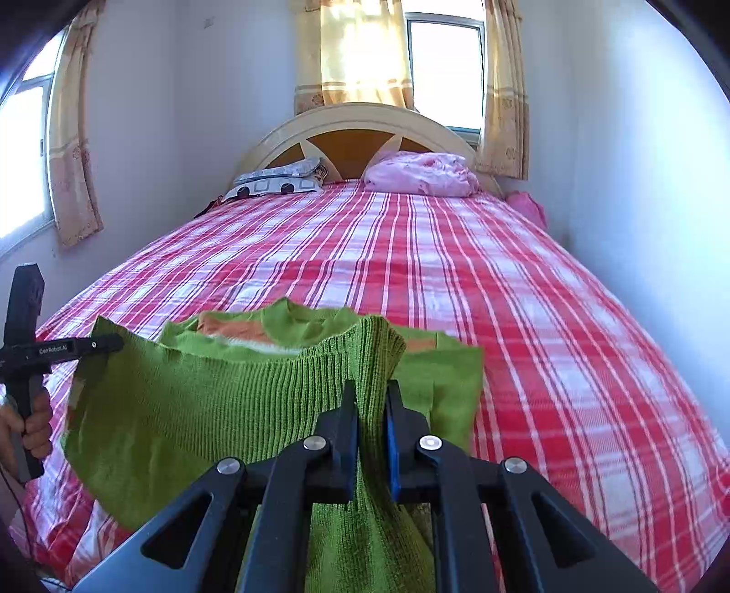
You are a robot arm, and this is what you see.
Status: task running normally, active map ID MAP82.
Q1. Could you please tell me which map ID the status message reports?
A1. The status message reports map ID MAP82.

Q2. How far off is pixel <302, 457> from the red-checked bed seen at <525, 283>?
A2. approximately 53.2cm

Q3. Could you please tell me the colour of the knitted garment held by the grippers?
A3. Green

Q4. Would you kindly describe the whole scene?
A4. A bedroom is shown with a large bed covered in a plaid sheet, with pillows near a curved headboard and curtained windows behind. In the foreground, dark gripper jaws hold a ribbed knitted garment, while a hand on the left holds another black gripping device.

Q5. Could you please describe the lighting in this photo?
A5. Bright daylight comes in through the windows, which look overexposed.

